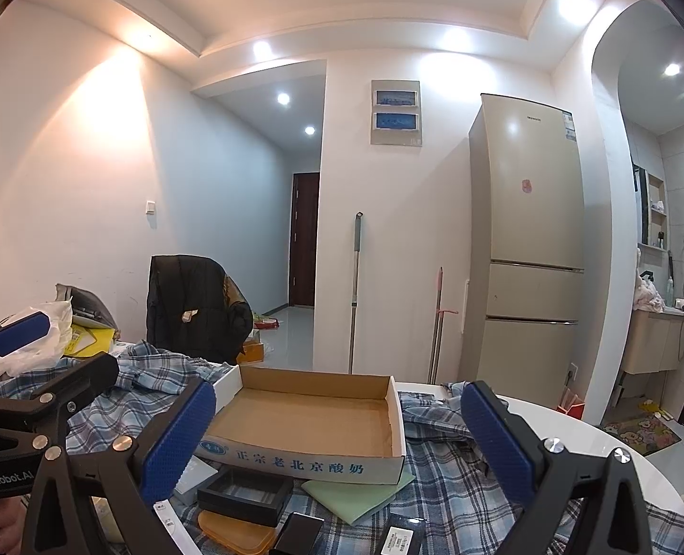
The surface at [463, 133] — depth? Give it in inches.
62.1 inches.

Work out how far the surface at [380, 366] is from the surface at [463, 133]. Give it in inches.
62.4 inches.

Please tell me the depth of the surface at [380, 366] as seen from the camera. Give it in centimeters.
177.4 centimeters.

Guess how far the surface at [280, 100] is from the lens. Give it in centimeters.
253.1 centimeters.

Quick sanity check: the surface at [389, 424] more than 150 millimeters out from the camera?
Yes.

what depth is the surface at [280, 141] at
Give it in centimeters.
377.8 centimeters.

